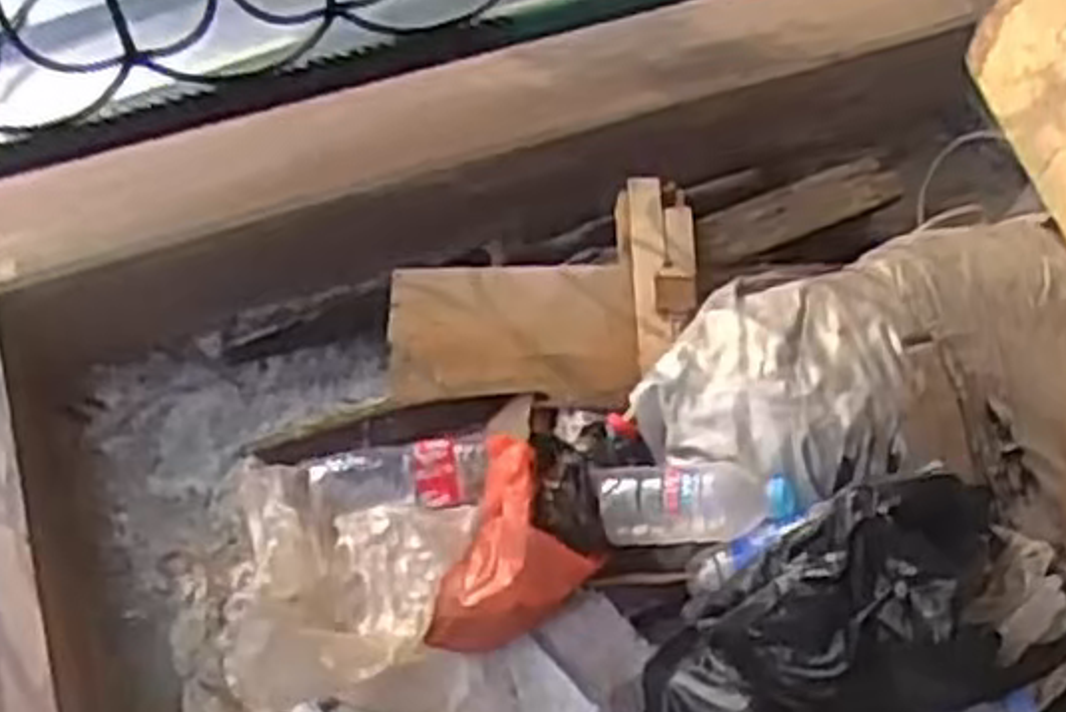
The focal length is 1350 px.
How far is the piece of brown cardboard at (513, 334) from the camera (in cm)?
137.6
